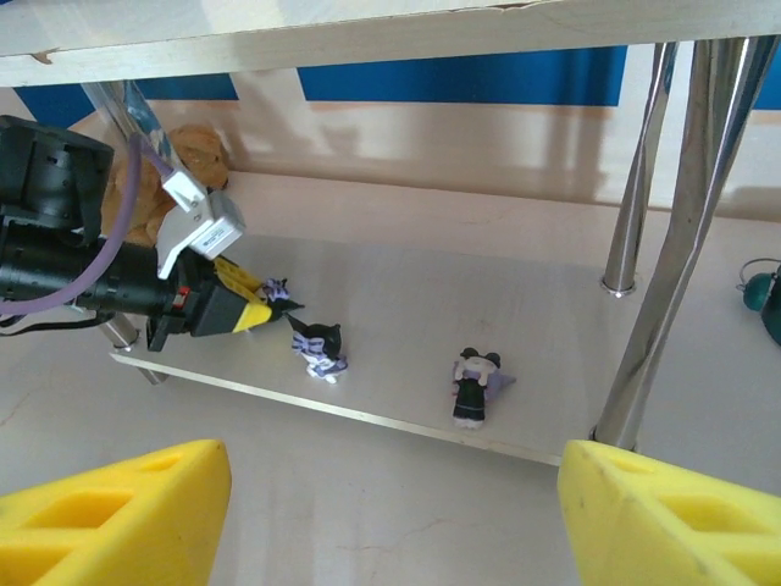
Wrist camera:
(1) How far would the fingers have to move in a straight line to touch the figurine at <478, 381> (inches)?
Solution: 10.4 inches.
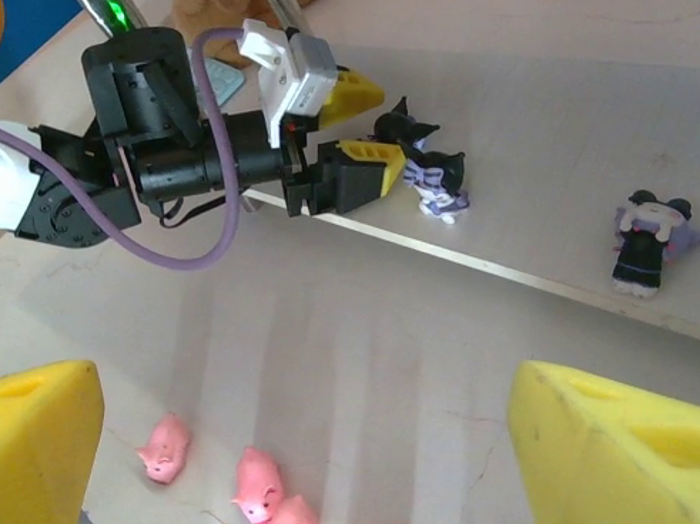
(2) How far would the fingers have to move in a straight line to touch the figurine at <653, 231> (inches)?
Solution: 11.1 inches.
